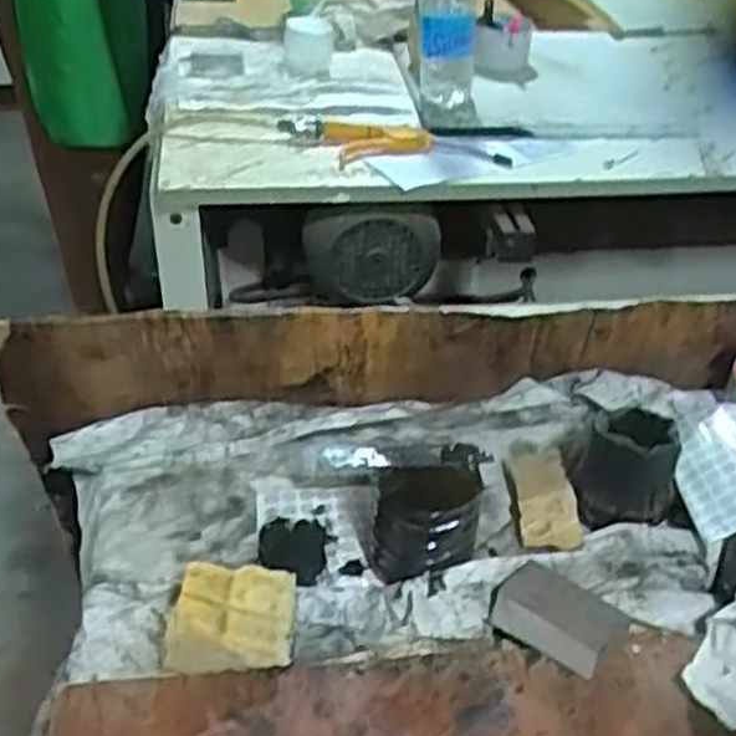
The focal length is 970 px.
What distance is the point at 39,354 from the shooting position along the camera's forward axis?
2.165 feet

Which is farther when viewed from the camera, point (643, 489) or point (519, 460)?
point (519, 460)

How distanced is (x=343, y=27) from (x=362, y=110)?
0.173 meters

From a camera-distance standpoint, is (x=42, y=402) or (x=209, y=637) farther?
(x=42, y=402)

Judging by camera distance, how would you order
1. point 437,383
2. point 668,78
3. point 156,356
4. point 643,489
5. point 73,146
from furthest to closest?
point 73,146
point 668,78
point 437,383
point 156,356
point 643,489

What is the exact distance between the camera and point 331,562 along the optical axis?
2.004 feet

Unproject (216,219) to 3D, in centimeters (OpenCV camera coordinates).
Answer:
(-16.5, -16.3, 107.9)

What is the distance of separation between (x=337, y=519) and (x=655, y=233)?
960mm

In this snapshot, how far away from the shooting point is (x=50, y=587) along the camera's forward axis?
1721mm

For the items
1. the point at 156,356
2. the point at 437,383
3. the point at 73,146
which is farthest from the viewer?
the point at 73,146

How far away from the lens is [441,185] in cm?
99.3

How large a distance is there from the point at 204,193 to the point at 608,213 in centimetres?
62.1

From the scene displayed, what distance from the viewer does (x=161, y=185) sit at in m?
0.965

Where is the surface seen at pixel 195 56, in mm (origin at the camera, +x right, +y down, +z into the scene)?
(-197, -357, 1134)

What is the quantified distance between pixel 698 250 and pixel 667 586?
1023mm

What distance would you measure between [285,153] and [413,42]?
254 mm

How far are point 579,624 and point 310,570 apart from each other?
0.171m

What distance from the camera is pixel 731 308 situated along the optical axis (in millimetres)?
691

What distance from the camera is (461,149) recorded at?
1.040 m

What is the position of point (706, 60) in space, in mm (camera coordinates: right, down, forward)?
(462, -419, 1320)

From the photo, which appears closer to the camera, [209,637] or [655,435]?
[209,637]

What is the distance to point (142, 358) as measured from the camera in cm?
67.0

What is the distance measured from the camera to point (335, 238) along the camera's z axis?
1.055 m
